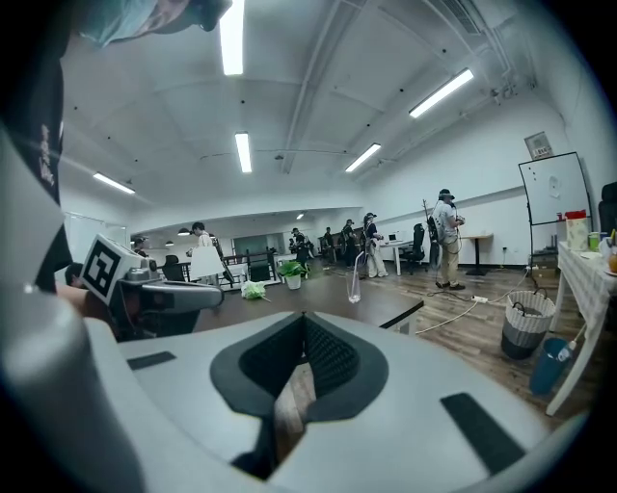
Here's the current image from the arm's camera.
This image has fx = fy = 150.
Q1. Estimate depth: point column 405, row 275.
A1. Approximately 2.92 m.

Q2. Estimate the camera's range to the cup at pixel column 356, row 285.
A2. Approximately 0.64 m.

Q3. I'm checking: point column 323, row 160 further than 5.5 m from the camera?
A3. No.

Q4. What's the distance to point column 263, row 208 from the camera position?
A4. Approximately 4.16 m.

Q5. how about point column 200, row 155, is it farther than 6.7 m from the camera
A5. No.

Q6. How far are the cup at pixel column 356, row 285 and point column 263, row 208 from each other?
A6. Approximately 4.04 m.

Q7. Would you say point column 387, row 251 is behind point column 203, row 215, depth-wise, from the camera's view?
A7. Yes.

Q8. What distance is point column 255, row 208 from the camera at?
A8. Approximately 4.10 m.

